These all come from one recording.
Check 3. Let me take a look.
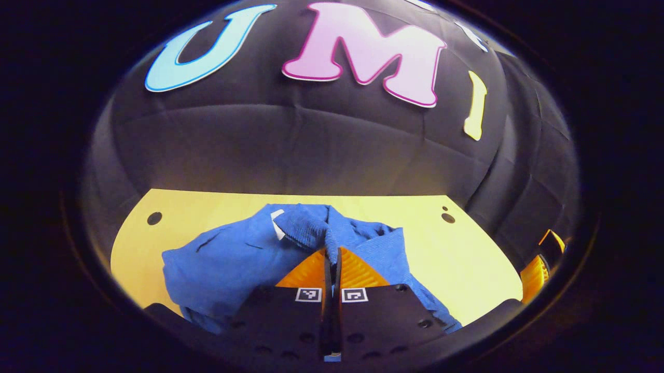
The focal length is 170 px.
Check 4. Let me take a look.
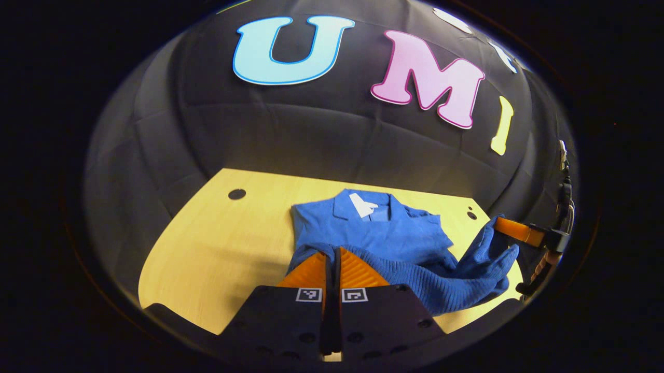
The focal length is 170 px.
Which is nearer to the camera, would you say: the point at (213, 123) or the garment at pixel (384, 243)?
The garment at pixel (384, 243) is closer to the camera.
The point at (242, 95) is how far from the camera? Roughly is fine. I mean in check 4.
Depth: 36 cm.
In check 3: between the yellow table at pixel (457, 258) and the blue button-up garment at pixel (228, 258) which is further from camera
The yellow table, by depth.
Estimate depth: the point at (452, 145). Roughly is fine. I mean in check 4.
It's about 44 cm away.
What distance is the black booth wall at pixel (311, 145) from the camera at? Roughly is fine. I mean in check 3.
Close to 36 cm.
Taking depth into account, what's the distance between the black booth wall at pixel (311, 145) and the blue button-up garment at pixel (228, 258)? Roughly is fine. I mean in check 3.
Straight line: 32 cm.
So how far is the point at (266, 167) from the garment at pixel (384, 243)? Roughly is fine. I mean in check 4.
Best guess: 45 cm.
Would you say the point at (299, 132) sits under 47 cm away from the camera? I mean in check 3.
yes
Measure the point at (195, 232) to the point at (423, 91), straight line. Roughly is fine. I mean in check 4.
73 cm or so.
